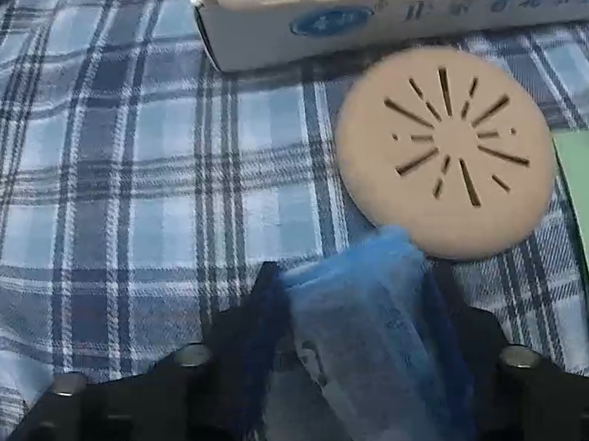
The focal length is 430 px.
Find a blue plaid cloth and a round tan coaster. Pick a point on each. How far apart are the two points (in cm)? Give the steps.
Blue plaid cloth: pixel (33, 180), depth: about 14.3 cm
Round tan coaster: pixel (443, 146), depth: about 14.5 cm
Difference across the image: about 16.4 cm
Depth difference = 14.5 - 14.3 = 0.2 cm
Distance = sqrt(difference across the image^2 + depth difference^2) = sqrt(16.4^2 + 0.2^2) = 16.4 cm
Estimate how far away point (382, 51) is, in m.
0.18
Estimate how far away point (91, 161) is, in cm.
14.8
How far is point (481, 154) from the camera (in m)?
0.14
